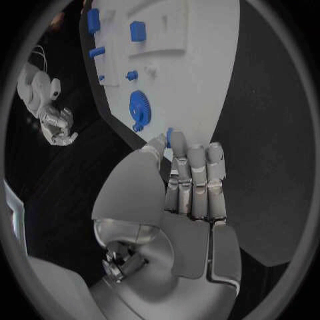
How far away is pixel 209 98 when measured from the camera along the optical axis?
0.317ft

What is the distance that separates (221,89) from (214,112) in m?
0.027

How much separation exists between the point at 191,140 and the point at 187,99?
5.6cm

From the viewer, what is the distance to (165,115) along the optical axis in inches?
6.26

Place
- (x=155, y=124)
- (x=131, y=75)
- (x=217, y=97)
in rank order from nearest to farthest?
(x=217, y=97)
(x=131, y=75)
(x=155, y=124)

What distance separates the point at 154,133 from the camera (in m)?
0.204

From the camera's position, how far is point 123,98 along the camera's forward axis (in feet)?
0.699

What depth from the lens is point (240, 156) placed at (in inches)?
4.08

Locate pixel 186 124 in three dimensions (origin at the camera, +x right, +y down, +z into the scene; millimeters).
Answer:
(40, -49, 142)

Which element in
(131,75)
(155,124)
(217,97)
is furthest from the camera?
(155,124)

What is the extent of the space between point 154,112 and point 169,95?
4.9 centimetres

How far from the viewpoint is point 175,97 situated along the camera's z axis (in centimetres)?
12.6

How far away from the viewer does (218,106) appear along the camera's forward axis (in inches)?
3.71

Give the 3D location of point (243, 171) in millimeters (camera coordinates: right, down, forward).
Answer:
(123, 12, 107)

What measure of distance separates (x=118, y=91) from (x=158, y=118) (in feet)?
0.498

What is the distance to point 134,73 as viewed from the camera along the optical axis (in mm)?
134

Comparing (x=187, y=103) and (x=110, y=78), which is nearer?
(x=187, y=103)

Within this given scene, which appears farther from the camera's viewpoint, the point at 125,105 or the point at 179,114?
the point at 125,105

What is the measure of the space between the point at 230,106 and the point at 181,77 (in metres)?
0.072

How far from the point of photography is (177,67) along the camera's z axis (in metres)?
0.096

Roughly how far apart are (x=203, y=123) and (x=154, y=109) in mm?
96

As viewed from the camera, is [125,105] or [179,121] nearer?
[179,121]

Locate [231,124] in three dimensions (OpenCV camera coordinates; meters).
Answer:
(0.094, -0.040, 0.099)
